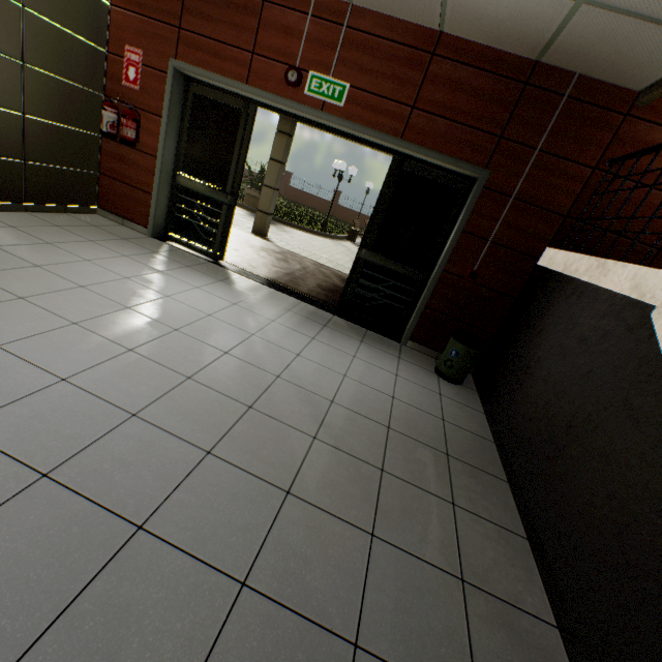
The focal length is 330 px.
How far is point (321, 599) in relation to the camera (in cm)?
140

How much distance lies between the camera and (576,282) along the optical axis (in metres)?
3.03

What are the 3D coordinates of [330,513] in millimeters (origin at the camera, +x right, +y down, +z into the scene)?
(-3, 987, 1790)

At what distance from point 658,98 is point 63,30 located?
6.21 metres

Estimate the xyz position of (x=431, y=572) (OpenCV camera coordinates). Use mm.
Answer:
(513, 1229, 1685)

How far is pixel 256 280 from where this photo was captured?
4.80 meters

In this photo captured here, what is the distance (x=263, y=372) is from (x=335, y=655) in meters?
1.85

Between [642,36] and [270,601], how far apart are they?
4.36m

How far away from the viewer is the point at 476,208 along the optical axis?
3.81m

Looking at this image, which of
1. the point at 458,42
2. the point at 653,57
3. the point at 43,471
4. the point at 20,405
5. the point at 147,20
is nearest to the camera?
the point at 43,471

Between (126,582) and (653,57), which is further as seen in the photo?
(653,57)

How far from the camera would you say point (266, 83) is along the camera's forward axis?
3.96m

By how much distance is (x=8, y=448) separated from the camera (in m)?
1.52

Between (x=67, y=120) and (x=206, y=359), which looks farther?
(x=67, y=120)

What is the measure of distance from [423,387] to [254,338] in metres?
1.85

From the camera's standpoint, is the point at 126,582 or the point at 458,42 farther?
the point at 458,42

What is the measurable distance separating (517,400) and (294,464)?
2.32 m

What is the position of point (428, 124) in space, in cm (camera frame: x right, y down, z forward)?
(109, -230, 368)

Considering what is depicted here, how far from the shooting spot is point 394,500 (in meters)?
2.03

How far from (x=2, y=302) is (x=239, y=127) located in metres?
3.40

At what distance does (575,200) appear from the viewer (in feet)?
11.7

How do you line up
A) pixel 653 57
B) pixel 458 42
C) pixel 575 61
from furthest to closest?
1. pixel 458 42
2. pixel 575 61
3. pixel 653 57

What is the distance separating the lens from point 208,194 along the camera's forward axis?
4.70 metres
